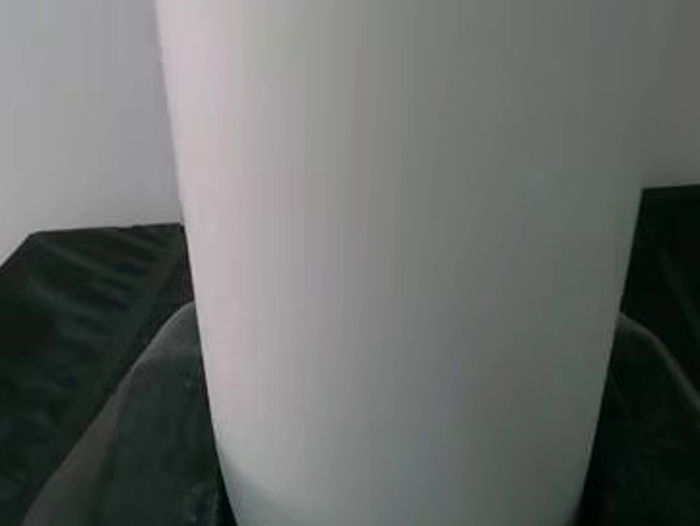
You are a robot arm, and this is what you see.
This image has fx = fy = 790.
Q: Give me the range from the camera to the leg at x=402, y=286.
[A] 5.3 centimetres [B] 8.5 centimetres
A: A
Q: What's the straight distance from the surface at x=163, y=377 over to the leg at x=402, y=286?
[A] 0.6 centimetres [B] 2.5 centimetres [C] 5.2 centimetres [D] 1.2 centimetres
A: B
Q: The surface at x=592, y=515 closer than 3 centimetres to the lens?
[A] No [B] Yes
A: A
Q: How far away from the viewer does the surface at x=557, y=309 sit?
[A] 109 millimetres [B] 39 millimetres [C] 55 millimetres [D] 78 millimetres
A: C
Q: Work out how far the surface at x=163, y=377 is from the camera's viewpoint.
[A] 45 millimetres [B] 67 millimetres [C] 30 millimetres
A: B
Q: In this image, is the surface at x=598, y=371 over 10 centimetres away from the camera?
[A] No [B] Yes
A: A
